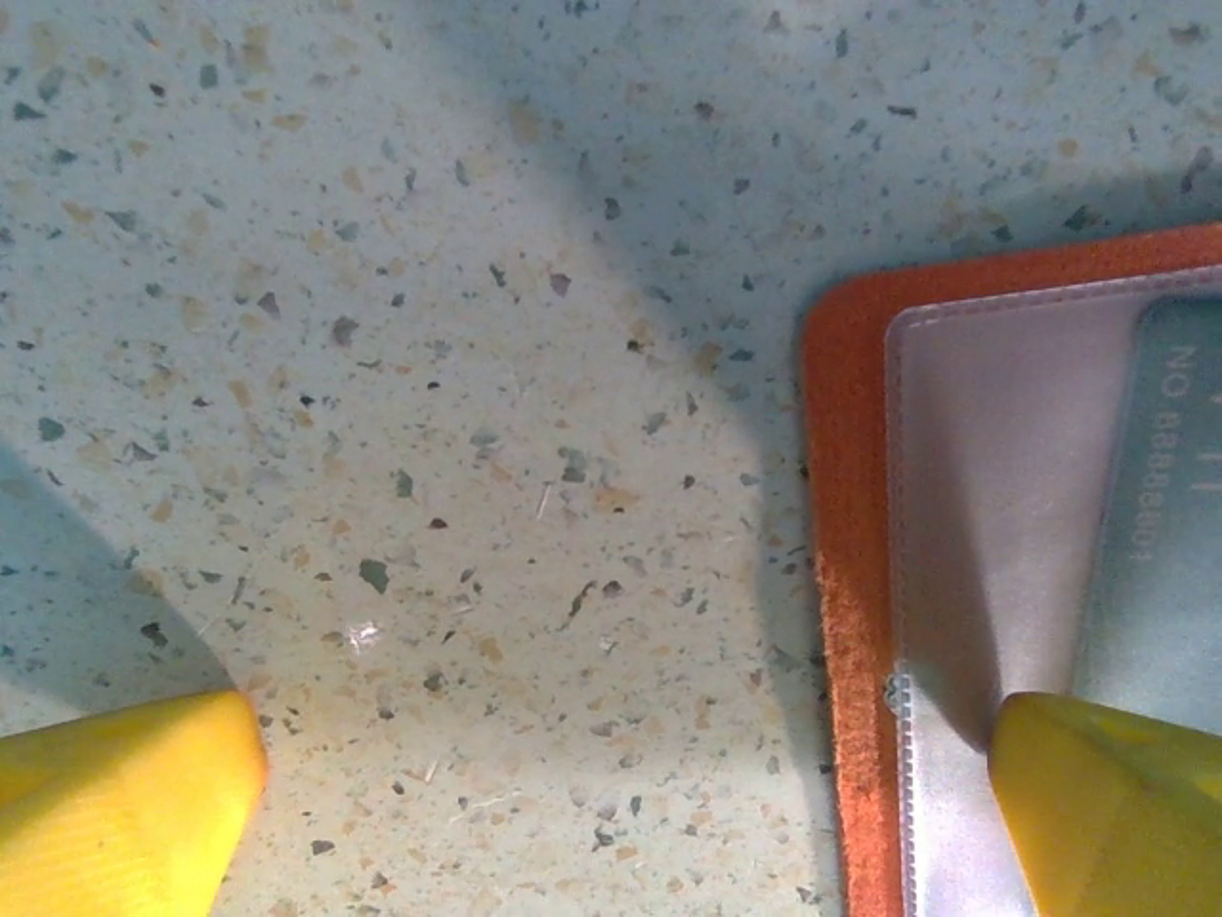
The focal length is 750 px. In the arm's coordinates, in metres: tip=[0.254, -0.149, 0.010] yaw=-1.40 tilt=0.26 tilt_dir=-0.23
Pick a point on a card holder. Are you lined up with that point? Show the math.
Card holder: at (1020, 411)
Going straight down, the gripper lands at: (619, 718)
Gap right in the image ≈ 0.047 m
Gap up in the image ≈ 0.040 m
Image right, in the arm's axes = (cos(yaw), sin(yaw)) = (cos(-1.40), sin(-1.40)) = (0.170, -0.985)
Image up, in the arm's axes = (-sin(yaw), cos(yaw)) = (0.985, 0.170)
Move = gap right * image right + gap up * image up = 0.047 * (0.170, -0.985) + 0.040 * (0.985, 0.170) = (0.047, -0.039) m
Target = tip + move = (0.254, -0.149) + (0.047, -0.039) = (0.301, -0.188) m
Distance to move = sqrt(0.047^2 + (-0.039)^2) = 0.061 m
Lined up (within 0.02 m)? 0.061 >= 0.02, so no
